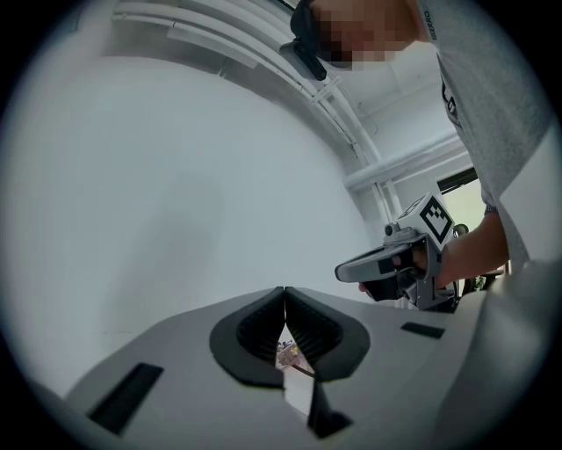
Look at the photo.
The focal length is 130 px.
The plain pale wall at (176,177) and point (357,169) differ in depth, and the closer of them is the plain pale wall at (176,177).
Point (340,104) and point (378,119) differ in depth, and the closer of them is point (340,104).
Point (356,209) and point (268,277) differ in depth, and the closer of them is point (268,277).
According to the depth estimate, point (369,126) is 5 feet from the camera.
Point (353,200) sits 5 feet from the camera.
